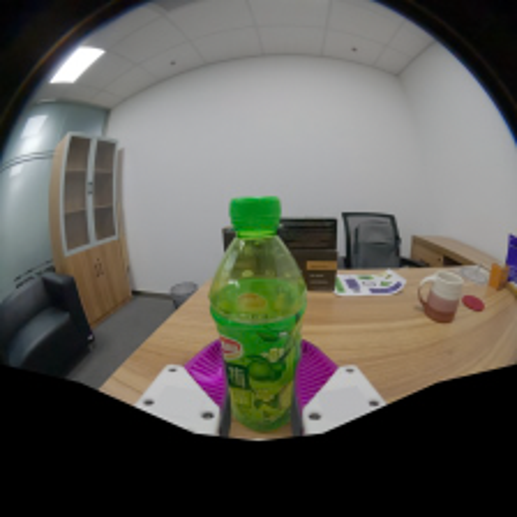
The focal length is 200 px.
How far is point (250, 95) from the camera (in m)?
1.398
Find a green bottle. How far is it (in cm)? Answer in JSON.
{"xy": [257, 296], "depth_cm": 8.7}
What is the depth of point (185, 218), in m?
1.800
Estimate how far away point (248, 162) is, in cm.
158.8
